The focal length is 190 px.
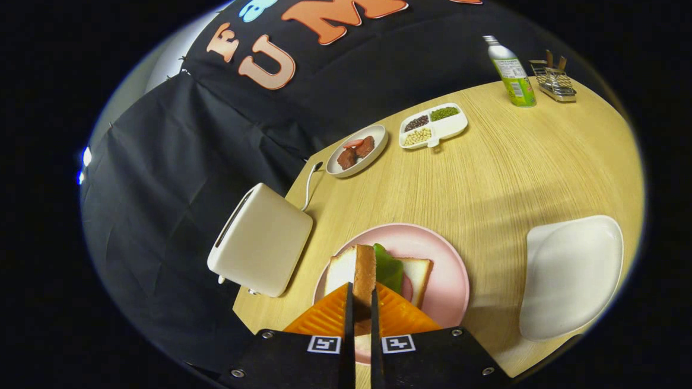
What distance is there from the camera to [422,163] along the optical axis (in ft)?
1.096

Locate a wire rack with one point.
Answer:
(553,80)

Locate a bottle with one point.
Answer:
(511, 72)

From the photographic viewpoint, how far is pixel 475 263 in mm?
161

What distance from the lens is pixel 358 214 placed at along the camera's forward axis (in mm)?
358

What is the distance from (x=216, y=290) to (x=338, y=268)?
955 millimetres

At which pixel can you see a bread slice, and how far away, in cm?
(365, 272), 13.4 cm

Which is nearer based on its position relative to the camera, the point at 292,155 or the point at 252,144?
the point at 252,144

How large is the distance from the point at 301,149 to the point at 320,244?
855 mm

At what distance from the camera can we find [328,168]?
0.547 meters

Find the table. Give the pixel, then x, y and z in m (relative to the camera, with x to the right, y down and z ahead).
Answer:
(511, 169), at (0.225, -0.045, 0.195)

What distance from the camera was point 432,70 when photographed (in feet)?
1.518

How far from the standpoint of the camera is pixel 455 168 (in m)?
0.271

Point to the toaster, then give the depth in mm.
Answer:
(263, 239), 325 mm

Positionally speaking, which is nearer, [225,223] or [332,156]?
[332,156]

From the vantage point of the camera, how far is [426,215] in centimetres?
25.4

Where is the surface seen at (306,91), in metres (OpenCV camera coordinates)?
(-0.187, -0.535, 0.750)

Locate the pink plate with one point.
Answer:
[446, 263]

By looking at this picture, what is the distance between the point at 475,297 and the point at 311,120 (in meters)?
1.011

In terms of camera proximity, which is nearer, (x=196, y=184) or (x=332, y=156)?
(x=332, y=156)

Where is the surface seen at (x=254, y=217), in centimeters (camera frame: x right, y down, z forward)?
(-16.6, 4.5, 32.3)

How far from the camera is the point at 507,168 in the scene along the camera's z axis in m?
0.201

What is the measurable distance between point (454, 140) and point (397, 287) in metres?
0.308
